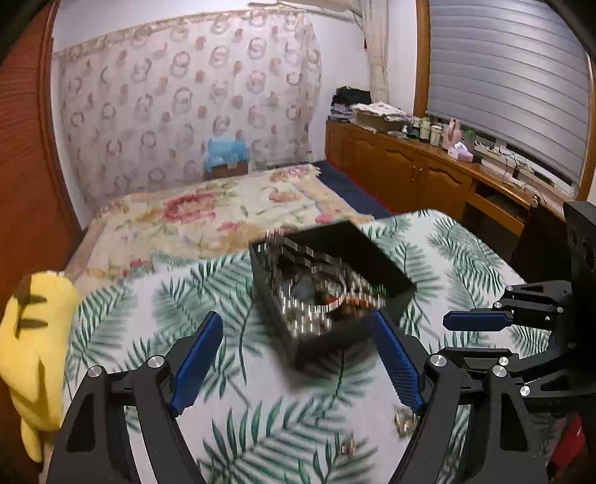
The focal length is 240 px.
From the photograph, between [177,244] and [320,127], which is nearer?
[177,244]

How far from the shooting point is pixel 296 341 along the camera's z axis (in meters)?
0.155

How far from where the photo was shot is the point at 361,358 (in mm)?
198

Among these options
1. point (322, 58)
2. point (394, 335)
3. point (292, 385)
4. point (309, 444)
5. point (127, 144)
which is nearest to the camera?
point (394, 335)

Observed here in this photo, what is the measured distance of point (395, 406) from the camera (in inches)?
6.10

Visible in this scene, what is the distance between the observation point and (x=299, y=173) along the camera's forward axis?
1364mm

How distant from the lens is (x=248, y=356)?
0.197 m

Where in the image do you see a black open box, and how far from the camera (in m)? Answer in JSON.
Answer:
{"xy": [378, 256], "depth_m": 0.244}

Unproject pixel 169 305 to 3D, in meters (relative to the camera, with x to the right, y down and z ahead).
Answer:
(-0.150, 0.072, 0.238)

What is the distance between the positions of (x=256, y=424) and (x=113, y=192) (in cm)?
216.7

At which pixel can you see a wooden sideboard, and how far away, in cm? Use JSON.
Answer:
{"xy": [432, 176], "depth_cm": 124.0}

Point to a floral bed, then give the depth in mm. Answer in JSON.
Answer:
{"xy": [206, 214], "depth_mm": 986}

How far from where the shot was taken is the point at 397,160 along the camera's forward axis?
4.805 feet

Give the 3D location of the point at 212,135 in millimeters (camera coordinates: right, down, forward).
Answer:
(-718, -900, 1749)

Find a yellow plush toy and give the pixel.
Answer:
(34,348)

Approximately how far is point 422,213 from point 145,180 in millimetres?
2017

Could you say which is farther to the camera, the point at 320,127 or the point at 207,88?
the point at 320,127

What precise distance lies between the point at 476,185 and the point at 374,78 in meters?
1.355

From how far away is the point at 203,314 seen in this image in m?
0.232

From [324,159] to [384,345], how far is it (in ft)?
7.827

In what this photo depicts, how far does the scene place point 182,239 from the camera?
2.681 feet
